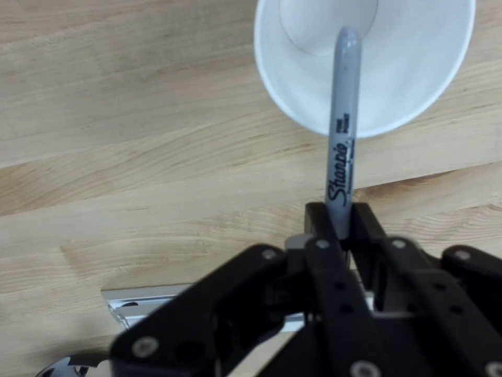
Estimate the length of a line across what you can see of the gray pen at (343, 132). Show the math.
Actual size ~ 1.0 cm
Endpoints: (329, 132), (355, 133)
Size in the image = sqrt((355 - 329)**2 + (133 - 132)**2) = 26 px
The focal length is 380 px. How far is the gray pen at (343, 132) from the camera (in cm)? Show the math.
Depth = focal length * actual size / size in the image = 380 * 1.0 / 26 = 14.6 cm
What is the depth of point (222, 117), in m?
0.29
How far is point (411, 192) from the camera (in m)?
0.33
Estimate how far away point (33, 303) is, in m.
0.39
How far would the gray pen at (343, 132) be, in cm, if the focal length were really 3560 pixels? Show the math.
Depth = focal length * actual size / size in the image = 3560 * 1.0 / 26 = 136.9 cm
